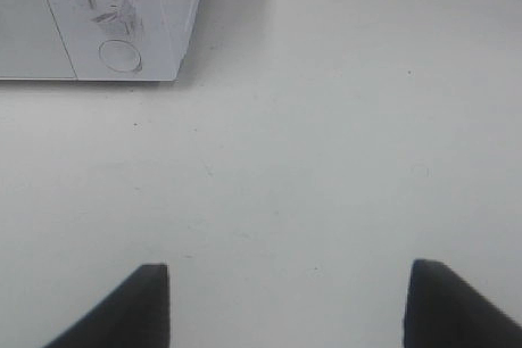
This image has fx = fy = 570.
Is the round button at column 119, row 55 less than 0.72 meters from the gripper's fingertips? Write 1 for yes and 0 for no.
1
